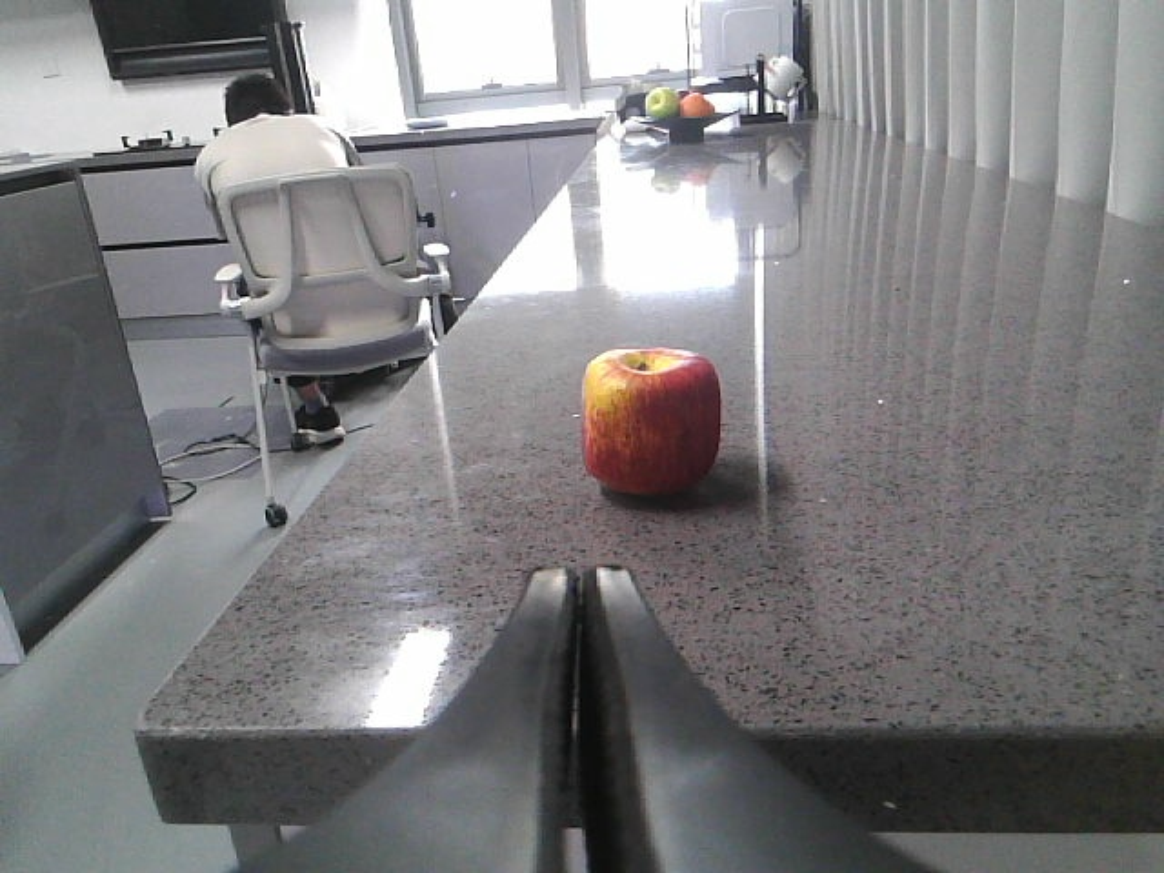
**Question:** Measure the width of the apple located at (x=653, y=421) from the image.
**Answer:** approx. 6.3 centimeters

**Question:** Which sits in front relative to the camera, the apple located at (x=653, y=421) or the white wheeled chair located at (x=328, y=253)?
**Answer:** the apple

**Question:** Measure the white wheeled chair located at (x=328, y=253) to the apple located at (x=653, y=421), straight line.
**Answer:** approx. 186.6 centimeters

